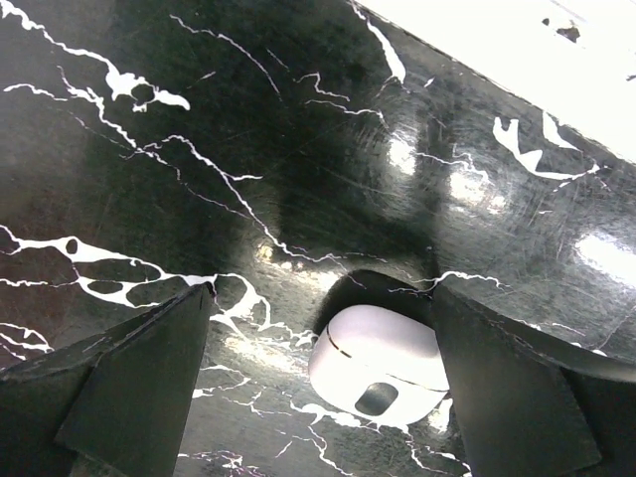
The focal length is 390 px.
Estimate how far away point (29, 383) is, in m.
0.060
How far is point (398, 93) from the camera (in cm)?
12.1
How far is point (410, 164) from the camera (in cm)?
13.0
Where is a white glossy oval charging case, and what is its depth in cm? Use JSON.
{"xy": [370, 345], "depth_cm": 13.8}
